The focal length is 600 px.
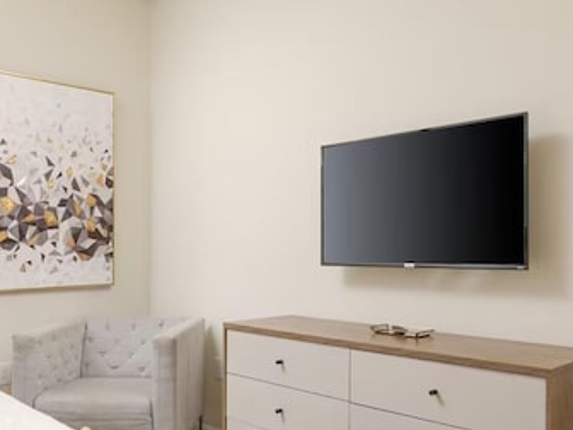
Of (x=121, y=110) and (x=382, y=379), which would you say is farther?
(x=121, y=110)

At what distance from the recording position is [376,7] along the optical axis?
2.88 m

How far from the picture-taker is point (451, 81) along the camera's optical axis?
2.60 metres

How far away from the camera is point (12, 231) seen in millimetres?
3423

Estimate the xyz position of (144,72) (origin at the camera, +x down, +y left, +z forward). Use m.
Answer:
(-0.96, 0.97, 4.15)

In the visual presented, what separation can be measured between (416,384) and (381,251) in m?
0.71

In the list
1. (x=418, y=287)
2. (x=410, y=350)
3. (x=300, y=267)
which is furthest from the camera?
(x=300, y=267)

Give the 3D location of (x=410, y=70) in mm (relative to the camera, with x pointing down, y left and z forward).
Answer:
(-632, -545, 2742)

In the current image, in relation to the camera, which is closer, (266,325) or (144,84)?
(266,325)

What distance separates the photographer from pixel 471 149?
2365 mm

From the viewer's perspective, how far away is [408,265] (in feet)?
8.39

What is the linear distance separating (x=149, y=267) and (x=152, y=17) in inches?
66.6

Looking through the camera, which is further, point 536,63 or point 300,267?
point 300,267

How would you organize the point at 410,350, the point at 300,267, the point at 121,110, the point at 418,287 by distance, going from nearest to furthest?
the point at 410,350 < the point at 418,287 < the point at 300,267 < the point at 121,110

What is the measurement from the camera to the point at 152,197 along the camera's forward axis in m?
4.09

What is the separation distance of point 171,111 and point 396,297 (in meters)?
2.06

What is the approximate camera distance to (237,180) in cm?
349

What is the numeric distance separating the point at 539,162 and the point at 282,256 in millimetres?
1402

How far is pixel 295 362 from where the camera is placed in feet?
8.27

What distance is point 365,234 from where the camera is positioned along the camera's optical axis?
2.73 meters

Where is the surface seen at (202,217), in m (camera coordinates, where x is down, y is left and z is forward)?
(0.02, 0.52, 3.72)

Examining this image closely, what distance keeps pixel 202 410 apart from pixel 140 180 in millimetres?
1577

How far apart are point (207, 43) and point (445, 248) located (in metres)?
2.09
